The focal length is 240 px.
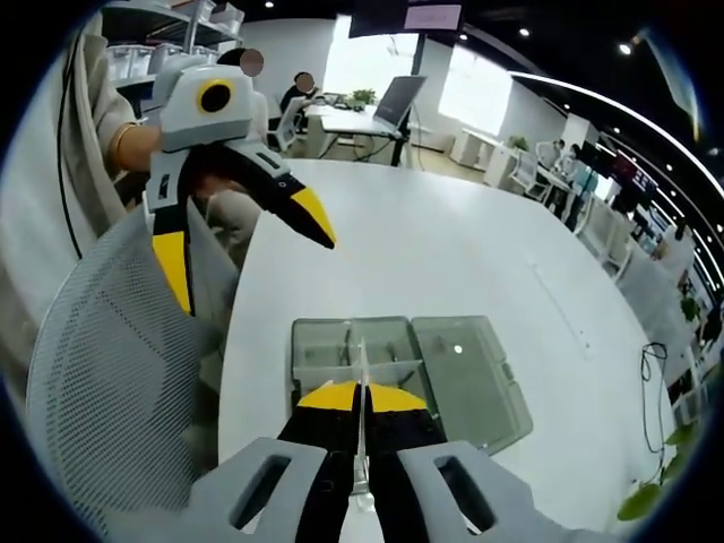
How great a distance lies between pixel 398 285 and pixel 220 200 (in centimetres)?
95.0

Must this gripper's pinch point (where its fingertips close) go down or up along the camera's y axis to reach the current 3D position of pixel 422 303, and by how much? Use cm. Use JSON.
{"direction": "up", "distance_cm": 2.5}

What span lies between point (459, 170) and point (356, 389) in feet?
14.43

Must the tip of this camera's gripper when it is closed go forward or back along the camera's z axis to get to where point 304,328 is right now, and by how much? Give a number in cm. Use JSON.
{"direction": "forward", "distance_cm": 9.4}

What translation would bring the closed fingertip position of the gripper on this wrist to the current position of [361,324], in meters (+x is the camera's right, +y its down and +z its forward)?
(-0.005, -0.016, 0.104)

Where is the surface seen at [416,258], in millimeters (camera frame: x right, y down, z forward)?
(89, -30, 389)

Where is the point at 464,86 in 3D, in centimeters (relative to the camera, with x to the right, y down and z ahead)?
(204.2, -382.3, 335.3)

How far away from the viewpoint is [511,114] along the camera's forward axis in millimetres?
3583

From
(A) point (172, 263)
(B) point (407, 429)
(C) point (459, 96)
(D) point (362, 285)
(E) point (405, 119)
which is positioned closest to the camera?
(B) point (407, 429)

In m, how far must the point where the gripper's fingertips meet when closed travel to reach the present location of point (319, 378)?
0.07

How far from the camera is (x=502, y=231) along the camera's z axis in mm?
542

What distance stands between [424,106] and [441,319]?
16.284ft

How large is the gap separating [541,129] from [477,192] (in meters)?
5.72

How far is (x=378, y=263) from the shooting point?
364mm

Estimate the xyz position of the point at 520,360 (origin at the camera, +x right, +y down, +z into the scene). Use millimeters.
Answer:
(221, 117, 266)

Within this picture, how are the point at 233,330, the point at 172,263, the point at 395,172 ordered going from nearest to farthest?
the point at 172,263 < the point at 233,330 < the point at 395,172

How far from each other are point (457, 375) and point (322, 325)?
146 mm

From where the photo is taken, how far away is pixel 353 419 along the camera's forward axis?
0.07 meters

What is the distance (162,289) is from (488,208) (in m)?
0.77

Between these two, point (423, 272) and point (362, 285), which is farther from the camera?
point (423, 272)

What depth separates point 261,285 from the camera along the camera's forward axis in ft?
0.97

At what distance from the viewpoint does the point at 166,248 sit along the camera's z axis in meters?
0.10

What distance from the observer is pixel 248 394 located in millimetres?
194

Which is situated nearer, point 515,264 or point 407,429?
point 407,429

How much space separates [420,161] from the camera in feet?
11.12

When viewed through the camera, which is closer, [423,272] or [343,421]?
[343,421]

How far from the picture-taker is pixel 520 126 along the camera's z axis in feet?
12.13
